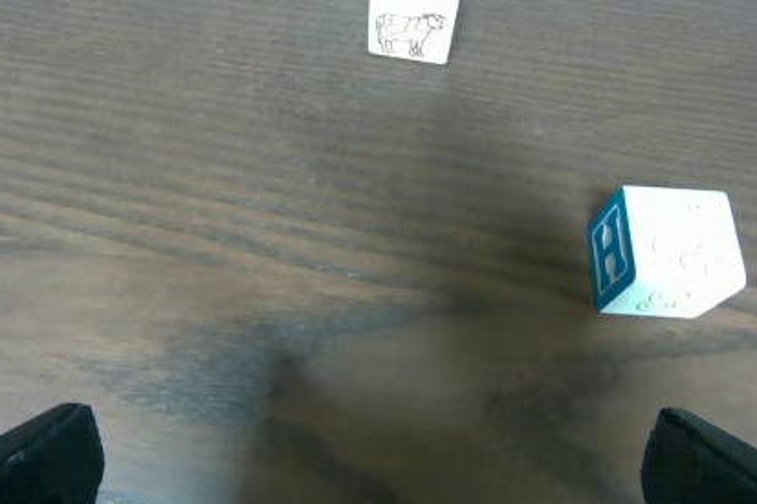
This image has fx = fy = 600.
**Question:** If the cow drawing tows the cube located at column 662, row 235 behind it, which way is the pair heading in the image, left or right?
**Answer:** Left.

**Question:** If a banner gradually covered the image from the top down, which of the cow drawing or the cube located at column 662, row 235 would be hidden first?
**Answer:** The cow drawing.

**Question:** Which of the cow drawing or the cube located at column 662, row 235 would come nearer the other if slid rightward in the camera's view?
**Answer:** The cow drawing.

